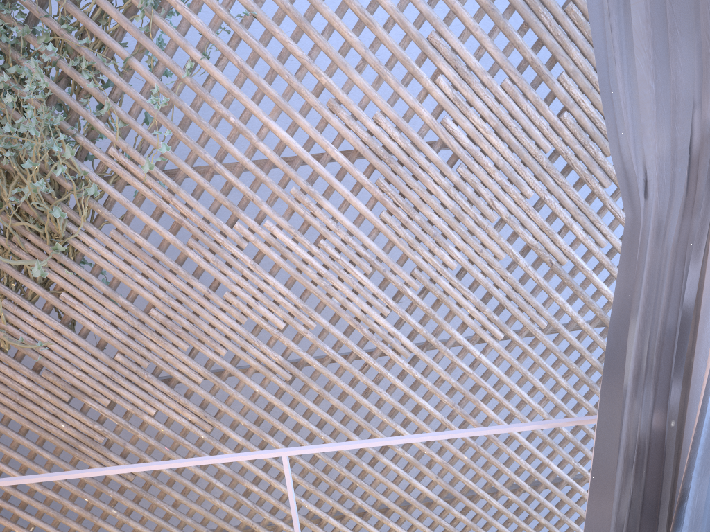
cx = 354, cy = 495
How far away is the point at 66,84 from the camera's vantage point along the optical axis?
202cm

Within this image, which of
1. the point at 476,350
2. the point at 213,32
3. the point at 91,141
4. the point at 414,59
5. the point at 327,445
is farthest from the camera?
the point at 414,59

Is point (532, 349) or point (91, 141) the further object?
point (532, 349)

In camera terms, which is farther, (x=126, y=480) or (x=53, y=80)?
(x=126, y=480)

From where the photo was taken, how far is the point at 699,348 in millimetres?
749

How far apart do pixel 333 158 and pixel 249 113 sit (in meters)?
0.34

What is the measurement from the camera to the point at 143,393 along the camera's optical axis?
2419 millimetres

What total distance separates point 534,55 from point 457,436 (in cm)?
201

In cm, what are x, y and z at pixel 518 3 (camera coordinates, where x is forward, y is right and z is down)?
(203, 58, -176)

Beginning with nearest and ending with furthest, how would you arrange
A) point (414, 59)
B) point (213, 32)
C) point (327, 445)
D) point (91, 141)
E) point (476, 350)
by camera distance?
point (327, 445)
point (213, 32)
point (91, 141)
point (476, 350)
point (414, 59)

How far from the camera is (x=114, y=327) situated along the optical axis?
90.7 inches

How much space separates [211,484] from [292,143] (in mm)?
1445

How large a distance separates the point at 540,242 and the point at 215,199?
1326 millimetres

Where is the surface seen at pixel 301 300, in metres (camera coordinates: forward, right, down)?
(2.36, -0.22, -0.81)

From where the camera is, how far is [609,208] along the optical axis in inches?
92.6

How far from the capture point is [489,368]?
256 cm

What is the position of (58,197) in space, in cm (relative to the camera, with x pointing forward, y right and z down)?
(215, -112, -112)

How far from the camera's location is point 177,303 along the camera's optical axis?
229cm

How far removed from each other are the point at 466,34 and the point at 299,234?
3.06 feet

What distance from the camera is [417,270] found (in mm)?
2354

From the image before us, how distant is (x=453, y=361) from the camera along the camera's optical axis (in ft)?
8.29

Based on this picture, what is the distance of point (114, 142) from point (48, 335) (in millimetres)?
762
